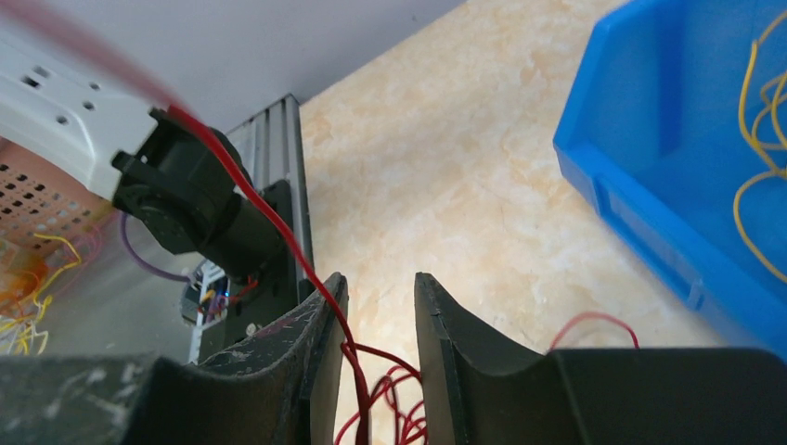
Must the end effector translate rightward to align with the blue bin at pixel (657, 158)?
Yes
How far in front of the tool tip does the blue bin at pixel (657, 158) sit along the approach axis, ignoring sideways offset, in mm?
115 millimetres
